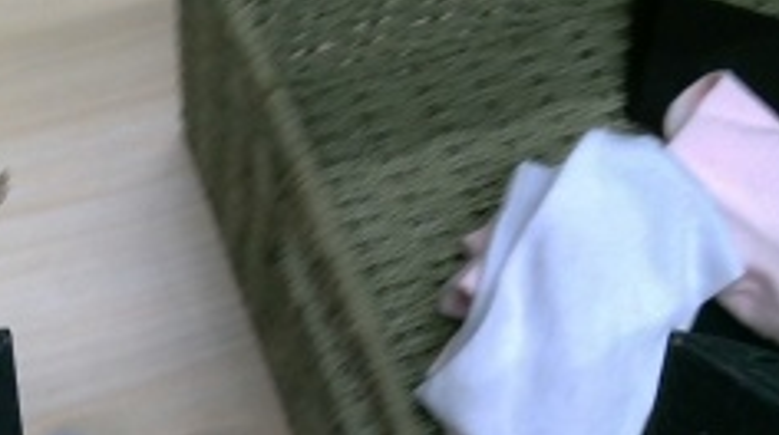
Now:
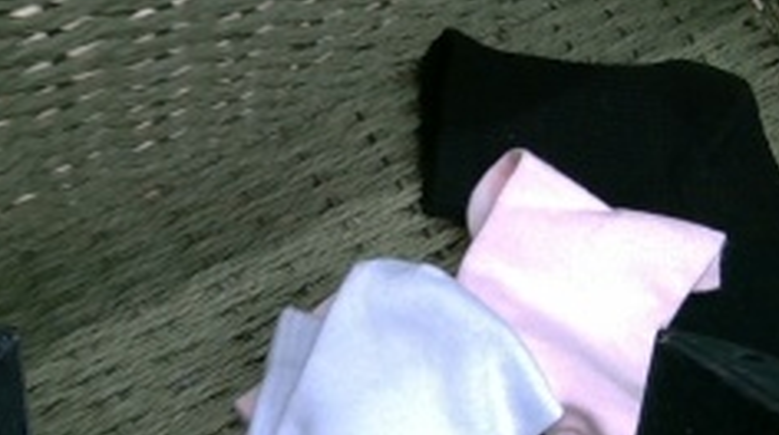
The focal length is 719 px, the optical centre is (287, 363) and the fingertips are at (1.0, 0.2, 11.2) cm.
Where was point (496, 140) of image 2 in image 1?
[697, 66]
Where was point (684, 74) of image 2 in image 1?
out of view
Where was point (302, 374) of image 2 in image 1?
[538, 207]
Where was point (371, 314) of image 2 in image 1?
[600, 166]
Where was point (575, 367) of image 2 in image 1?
[756, 243]
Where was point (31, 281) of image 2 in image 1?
[307, 120]
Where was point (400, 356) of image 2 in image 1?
[619, 204]
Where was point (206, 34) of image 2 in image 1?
out of view
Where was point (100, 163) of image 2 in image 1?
[385, 29]
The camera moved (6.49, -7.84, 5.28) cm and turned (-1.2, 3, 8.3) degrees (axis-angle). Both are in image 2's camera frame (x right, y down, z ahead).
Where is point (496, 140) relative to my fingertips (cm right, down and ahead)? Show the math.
Same point in image 1: (697, 66)
Lens distortion: small
Without the rotation = (697, 66) rotated by (1.2, -3, -8.3) degrees = (605, 4)
Shift in y = 4 − 140 = -136 px
Pixels from centre = 4 − 363 = -359 px
Depth = (focal length × move down − pixels from centre × move ahead) ÷ shift = (719 × (-7.84) − (-359) × 5.28) ÷ (-136) = (-5636.96 − (-1895.52)) ÷ (-136) = -3741.44 ÷ (-136) = 27.5 cm
Right of the camera = (x − centre x) × depth ÷ focal length = (496 − 287) × 27.5 ÷ 719 = 8.0 cm
Down from the camera = (y − centre y) × depth ÷ focal length = (140 − 363) × 27.5 ÷ 719 = -8.5 cm
From the fingertips = (right, down, depth) − fingertips = (8.0, -8.5, 27.5) − (1.0, 0.2, 11.2) = (7.0, -8.7, 16.3) cm
Between the fingers? no
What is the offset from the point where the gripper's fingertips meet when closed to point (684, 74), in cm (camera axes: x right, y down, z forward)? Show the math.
Same point in image 1: out of view, so can't triangulate
Depth ≈ 29.3 cm
Right of the camera ≈ 16.4 cm
Down from the camera ≈ -11.9 cm
From the fingertips = (right, down, depth) − fingertips = (16.4, -11.9, 29.3) − (1.0, 0.2, 11.2) = (15.4, -12.1, 18.1) cm
Between the fingers? no
